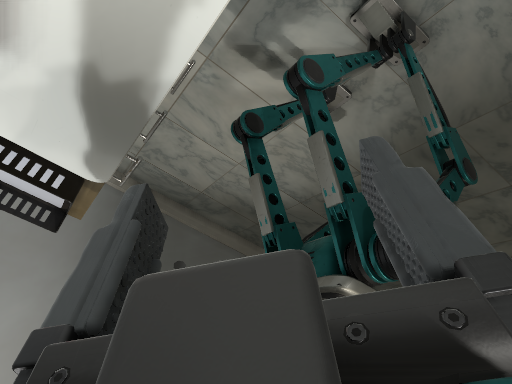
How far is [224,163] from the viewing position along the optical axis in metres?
1.66

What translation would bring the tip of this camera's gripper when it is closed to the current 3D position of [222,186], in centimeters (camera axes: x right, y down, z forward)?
(-18.0, -2.7, 167.6)

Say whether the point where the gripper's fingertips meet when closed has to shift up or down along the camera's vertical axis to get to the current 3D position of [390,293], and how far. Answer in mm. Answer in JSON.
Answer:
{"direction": "down", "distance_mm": 23}

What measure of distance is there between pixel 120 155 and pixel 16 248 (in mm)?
1454

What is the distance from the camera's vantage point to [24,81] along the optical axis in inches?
15.43

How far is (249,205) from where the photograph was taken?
1.93 metres

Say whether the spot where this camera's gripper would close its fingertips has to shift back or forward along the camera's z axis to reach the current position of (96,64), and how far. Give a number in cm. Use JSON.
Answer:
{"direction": "forward", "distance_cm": 18.7}

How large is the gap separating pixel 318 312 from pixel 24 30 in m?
0.41

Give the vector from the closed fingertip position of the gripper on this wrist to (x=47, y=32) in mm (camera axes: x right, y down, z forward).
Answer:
(-200, -150, 168)

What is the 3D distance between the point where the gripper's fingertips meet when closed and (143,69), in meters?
0.24

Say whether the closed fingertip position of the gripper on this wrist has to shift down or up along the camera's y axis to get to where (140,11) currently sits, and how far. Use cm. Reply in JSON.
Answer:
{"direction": "up", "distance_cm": 14.9}

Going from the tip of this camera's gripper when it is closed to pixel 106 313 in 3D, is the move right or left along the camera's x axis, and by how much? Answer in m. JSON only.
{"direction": "left", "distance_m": 0.044}

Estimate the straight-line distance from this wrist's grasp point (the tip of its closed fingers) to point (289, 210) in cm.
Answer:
172.9

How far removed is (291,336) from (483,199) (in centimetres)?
169.8

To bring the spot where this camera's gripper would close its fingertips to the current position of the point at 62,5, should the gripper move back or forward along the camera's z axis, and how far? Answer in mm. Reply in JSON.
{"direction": "forward", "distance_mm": 140}

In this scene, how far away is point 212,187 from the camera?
73.44 inches

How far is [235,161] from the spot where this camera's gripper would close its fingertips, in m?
1.48

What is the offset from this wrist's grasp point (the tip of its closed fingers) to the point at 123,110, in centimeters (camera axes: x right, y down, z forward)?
(-15.3, -9.1, 23.5)

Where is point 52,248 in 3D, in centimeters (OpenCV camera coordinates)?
(-98.1, 27.2, 164.6)

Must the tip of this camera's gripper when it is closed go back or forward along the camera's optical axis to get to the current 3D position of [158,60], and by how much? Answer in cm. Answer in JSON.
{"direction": "forward", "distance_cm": 16.5}
